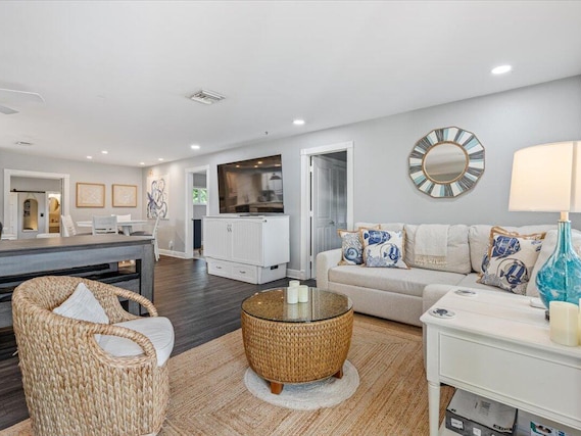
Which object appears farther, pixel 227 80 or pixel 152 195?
pixel 152 195

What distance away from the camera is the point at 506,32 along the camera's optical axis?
2008 mm

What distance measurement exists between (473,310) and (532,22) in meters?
1.93

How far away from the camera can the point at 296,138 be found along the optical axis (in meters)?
4.79

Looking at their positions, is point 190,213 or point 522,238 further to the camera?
point 190,213

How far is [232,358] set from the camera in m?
2.21

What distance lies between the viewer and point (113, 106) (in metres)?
3.56

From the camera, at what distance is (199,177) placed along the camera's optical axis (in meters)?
8.64

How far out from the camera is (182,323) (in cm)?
294

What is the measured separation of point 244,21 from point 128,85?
1.62 meters

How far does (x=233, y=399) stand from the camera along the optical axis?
1.73m

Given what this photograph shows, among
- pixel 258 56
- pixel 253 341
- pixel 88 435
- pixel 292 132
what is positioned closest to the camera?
pixel 88 435

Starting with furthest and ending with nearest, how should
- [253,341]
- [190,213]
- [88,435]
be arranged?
[190,213] → [253,341] → [88,435]

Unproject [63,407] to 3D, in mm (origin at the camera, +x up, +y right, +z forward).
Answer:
(-816, -972, 1315)

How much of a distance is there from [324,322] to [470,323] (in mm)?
751

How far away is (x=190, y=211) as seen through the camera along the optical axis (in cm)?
699

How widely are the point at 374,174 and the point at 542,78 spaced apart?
1.87 meters

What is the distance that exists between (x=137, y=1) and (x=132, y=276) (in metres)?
2.18

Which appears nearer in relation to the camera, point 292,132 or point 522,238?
point 522,238

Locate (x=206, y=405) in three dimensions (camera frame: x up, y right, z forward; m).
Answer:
(-1.05, -0.47, 1.69)

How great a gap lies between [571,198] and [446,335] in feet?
2.36

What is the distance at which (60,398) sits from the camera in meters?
1.32

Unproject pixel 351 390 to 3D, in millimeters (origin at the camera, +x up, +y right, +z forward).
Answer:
(-1041, 371, 1795)
